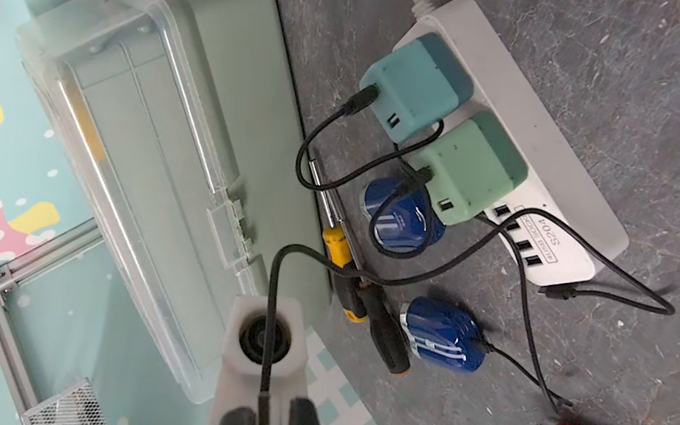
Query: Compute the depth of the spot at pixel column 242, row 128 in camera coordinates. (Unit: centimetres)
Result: approx. 45.2 centimetres
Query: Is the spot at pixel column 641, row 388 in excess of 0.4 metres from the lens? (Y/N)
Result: N
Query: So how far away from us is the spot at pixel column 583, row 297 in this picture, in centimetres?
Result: approx. 34.0 centimetres
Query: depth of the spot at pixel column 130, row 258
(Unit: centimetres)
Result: approx. 45.6 centimetres
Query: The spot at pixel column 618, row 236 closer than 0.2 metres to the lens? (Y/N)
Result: N
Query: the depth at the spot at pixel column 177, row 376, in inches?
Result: approx. 22.0 inches
